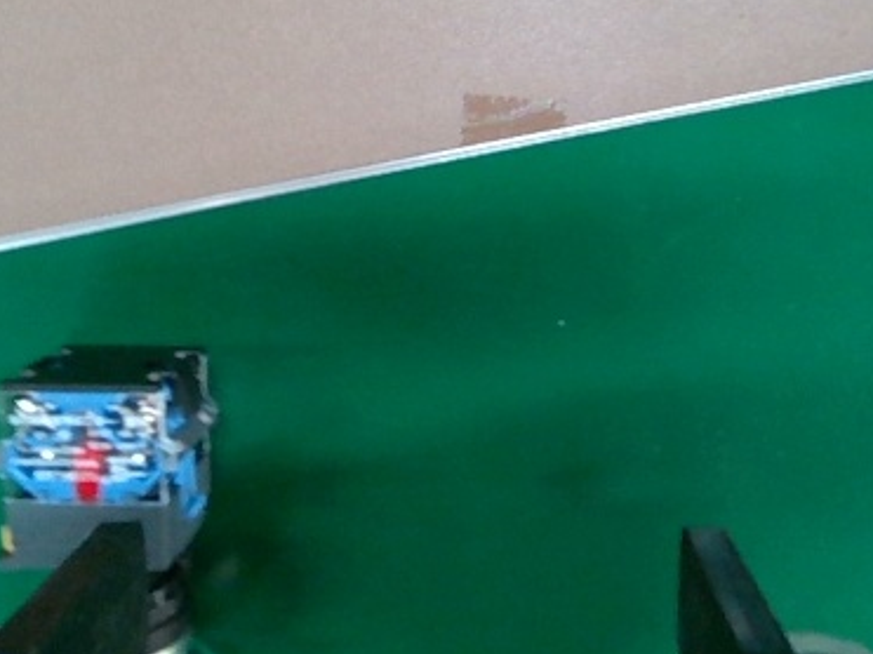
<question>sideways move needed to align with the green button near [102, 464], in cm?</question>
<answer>6.2 centimeters to the left</answer>
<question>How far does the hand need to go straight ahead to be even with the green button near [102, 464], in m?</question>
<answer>0.014 meters</answer>
